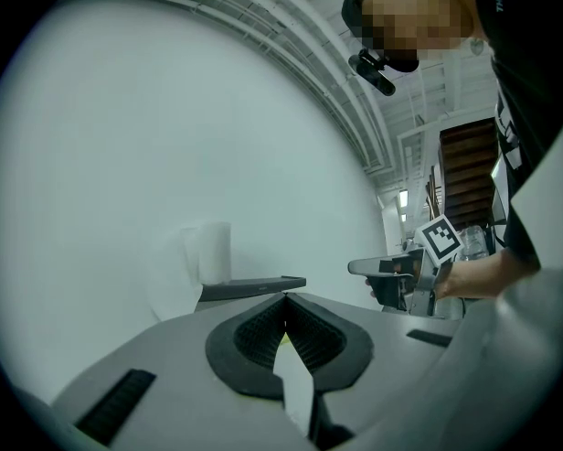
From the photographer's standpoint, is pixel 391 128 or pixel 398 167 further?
pixel 398 167

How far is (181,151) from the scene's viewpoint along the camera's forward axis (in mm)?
264

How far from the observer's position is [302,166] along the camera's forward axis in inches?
24.52

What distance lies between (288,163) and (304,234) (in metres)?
0.303

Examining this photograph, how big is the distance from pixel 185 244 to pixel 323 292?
0.551 metres

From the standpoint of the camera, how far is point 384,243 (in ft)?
7.603

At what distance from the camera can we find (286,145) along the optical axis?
56.2cm

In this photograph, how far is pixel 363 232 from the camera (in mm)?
1197

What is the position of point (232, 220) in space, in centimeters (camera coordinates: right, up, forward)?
(-12.2, 1.1, 33.3)

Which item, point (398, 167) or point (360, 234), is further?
point (398, 167)

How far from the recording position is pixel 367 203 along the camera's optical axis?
1658 mm

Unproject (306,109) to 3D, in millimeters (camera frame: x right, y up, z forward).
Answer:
(193, 913, 882)

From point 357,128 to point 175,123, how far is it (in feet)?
6.842

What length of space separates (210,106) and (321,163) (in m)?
0.663

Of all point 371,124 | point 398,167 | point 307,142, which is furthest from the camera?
point 398,167

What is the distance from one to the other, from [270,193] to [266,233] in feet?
0.447

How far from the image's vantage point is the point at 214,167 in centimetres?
31.9

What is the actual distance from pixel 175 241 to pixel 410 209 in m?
5.734

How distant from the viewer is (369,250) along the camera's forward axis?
1286mm

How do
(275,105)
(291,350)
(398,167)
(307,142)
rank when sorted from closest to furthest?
(291,350) < (275,105) < (307,142) < (398,167)

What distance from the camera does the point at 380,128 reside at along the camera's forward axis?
125.9 cm

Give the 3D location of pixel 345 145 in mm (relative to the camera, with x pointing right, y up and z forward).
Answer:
(804, 1002, 1491)

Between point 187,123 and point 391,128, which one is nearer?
point 187,123
